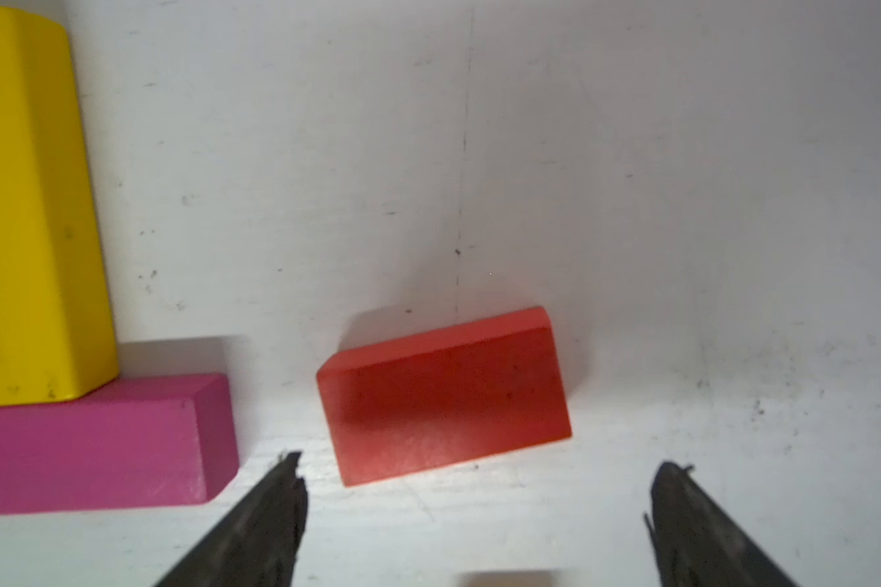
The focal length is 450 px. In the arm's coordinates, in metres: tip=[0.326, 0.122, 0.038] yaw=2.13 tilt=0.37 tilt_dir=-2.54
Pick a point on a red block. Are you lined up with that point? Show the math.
Red block: at (445, 396)
Spot straight below the gripper: (485, 444)
Gap right in the image ≈ -0.010 m
Gap up in the image ≈ 0.012 m
Image right, in the arm's axes = (cos(yaw), sin(yaw)) = (cos(2.13), sin(2.13)) = (-0.531, 0.848)
Image up, in the arm's axes = (-sin(yaw), cos(yaw)) = (-0.848, -0.531)
Move = gap right * image right + gap up * image up = -0.010 * (-0.531, 0.848) + 0.012 * (-0.848, -0.531) = (-0.005, -0.015) m
New position = tip + move = (0.326, 0.122) + (-0.005, -0.015) = (0.321, 0.107) m
Length of the move = sqrt((-0.005)^2 + (-0.015)^2) = 0.016 m
Lined up (within 0.02 m)? 0.016 < 0.02, so yes
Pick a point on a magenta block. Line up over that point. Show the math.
Magenta block: at (131, 446)
Spot straight below the gripper: (485, 444)
Gap right in the image ≈ -0.091 m
Gap up in the image ≈ -0.003 m
Image right, in the arm's axes = (cos(yaw), sin(yaw)) = (cos(2.13), sin(2.13)) = (-0.531, 0.848)
Image up, in the arm's axes = (-sin(yaw), cos(yaw)) = (-0.848, -0.531)
Move = gap right * image right + gap up * image up = -0.091 * (-0.531, 0.848) + (-0.003) * (-0.848, -0.531) = (0.051, -0.076) m
New position = tip + move = (0.326, 0.122) + (0.051, -0.076) = (0.377, 0.046) m
Length of the move = sqrt(0.051^2 + (-0.076)^2) = 0.092 m
Already lined up (within 0.02 m)? 0.092 >= 0.02, so no
